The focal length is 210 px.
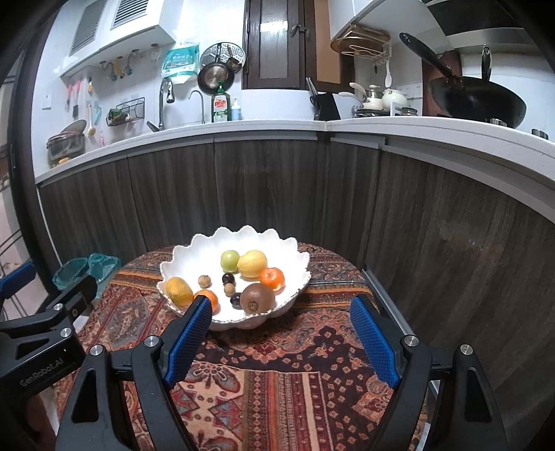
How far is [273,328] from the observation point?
1.086ft

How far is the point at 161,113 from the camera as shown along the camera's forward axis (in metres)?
0.999

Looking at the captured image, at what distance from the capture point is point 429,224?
12.16 inches

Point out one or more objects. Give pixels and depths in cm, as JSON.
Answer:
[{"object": "scalloped white bowl", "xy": [194, 248], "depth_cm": 45.6}, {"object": "patterned tablecloth", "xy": [278, 382], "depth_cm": 24.2}]

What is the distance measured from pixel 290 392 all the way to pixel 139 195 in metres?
0.924

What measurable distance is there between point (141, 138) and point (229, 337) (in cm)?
80.8

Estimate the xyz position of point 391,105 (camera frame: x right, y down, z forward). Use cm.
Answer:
(55.2, -66.3, 81.9)

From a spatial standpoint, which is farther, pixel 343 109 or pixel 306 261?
pixel 343 109

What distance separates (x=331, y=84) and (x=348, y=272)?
1.376 m

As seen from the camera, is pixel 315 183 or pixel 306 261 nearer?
pixel 306 261

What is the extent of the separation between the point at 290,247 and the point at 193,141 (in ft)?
1.952

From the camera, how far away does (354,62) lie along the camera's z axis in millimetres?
1096

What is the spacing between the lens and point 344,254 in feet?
2.330

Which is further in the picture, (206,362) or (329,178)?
(329,178)

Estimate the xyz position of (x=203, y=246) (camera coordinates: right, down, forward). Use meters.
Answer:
(-0.179, 0.018, 0.472)

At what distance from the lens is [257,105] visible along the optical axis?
1136mm

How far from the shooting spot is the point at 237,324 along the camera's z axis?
0.909 feet

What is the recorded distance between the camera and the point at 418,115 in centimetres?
82.3
